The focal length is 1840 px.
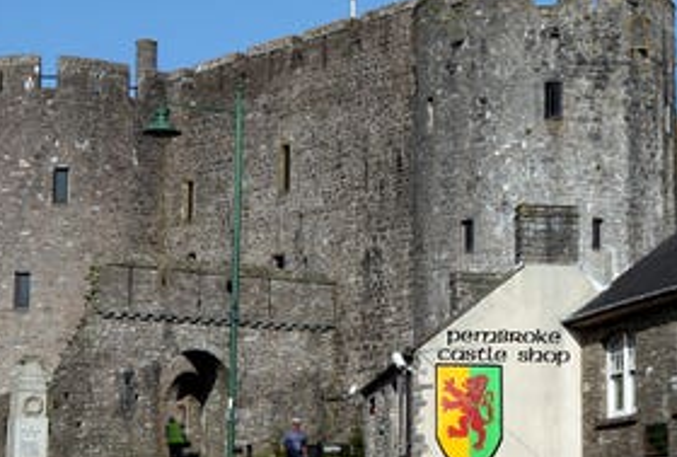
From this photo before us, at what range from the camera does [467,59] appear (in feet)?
162

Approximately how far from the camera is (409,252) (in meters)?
51.6

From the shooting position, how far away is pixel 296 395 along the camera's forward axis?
52.4m

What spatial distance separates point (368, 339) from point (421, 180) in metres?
5.02

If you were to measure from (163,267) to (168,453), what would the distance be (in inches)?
202

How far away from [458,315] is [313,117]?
803 inches

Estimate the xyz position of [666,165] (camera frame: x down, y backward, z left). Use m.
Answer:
(-1.69, -49.16, -8.78)

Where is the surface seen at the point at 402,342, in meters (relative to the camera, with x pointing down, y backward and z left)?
(3.15, -51.03, -1.78)

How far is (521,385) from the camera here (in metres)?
36.1

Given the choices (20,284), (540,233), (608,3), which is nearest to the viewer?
(540,233)

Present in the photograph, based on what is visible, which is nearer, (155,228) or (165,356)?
(165,356)

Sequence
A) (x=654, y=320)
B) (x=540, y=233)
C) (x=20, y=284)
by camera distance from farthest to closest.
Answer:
(x=20, y=284)
(x=540, y=233)
(x=654, y=320)

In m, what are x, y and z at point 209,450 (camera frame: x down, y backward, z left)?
(6.29, -52.17, 3.65)

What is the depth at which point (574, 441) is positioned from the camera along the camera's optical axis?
3520 centimetres

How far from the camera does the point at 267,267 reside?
2188 inches

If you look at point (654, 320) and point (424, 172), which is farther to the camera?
point (424, 172)

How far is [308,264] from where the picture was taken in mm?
56034

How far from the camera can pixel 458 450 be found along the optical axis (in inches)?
1448

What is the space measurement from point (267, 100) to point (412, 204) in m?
8.97

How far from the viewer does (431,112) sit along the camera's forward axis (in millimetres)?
50435

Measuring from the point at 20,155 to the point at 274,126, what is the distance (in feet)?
27.5

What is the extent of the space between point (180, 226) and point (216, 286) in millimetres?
9850

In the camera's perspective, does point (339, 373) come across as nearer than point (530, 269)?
No
